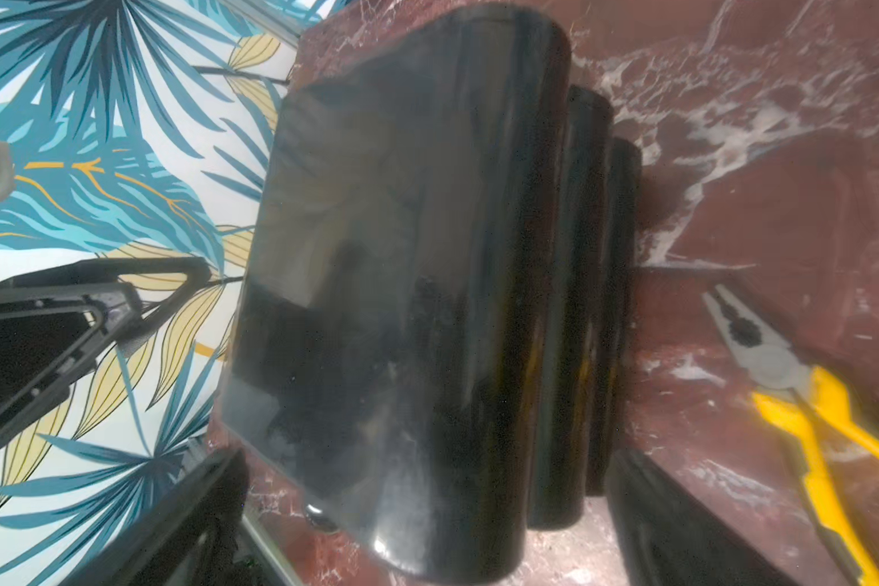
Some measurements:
Measured sideways from the fingers, the position of the pliers is 184 mm right.
The pliers lies ahead of the gripper tips, along the gripper axis, by 78 mm.
